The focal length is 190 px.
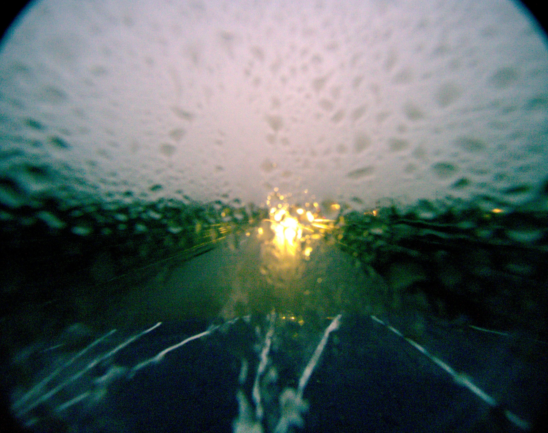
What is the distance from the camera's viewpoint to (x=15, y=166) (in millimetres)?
21723

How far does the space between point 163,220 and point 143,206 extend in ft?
20.9

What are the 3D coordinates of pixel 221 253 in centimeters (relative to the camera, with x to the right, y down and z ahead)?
(-260, 171, 940)

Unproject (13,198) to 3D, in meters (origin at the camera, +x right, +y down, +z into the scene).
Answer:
(-31.16, -2.43, 22.96)

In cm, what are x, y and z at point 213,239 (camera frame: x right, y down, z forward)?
(-512, 169, 1595)

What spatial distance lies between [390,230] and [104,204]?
31.9 meters

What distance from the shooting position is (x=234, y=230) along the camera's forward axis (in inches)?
950

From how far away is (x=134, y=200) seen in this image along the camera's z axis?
30.9 m

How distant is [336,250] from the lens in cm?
901

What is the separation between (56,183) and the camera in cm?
2833

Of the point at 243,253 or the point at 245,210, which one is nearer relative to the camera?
the point at 243,253

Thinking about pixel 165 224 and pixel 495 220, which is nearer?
pixel 495 220

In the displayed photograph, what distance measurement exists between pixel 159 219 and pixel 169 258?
65.1 ft

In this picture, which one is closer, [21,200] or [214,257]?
[214,257]

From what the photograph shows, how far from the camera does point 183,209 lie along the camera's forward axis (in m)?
27.5

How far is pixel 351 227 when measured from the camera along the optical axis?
35.0 ft

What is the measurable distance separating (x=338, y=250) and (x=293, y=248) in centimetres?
235

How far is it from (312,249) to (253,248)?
10.4 ft

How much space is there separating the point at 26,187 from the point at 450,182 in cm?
4098

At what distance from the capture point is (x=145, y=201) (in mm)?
31960

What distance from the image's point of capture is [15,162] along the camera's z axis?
21851 millimetres

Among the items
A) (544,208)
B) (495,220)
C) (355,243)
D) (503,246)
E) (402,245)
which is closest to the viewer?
(503,246)

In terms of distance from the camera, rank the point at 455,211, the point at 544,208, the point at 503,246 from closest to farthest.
1. the point at 503,246
2. the point at 455,211
3. the point at 544,208
